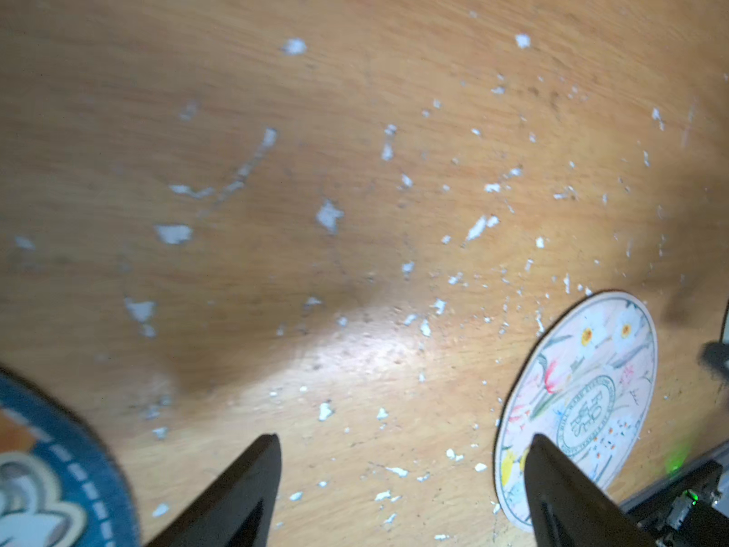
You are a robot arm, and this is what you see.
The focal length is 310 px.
<question>Say which is nearer to the lens: pixel 202,159 or pixel 370,244.</question>
<answer>The nearer one is pixel 202,159.</answer>
<question>Estimate the real-world distance between pixel 711,360 and pixel 520,92.</question>
<answer>Straight line: 0.230 metres.</answer>
<question>Compute the depth of pixel 40,503 in camera coordinates.</question>
<answer>It's roughly 0.104 metres from the lens.</answer>
<question>Which of pixel 385,66 and pixel 520,92 is the camera farther from?</question>
<answer>I think pixel 520,92.</answer>
<question>If I'm looking through this camera, how far away is pixel 711,360?</question>
<answer>Approximately 0.198 metres.</answer>
<question>Give the depth of pixel 463,171 relative to the camera.</question>
<answer>Somewhere near 0.137 metres.</answer>
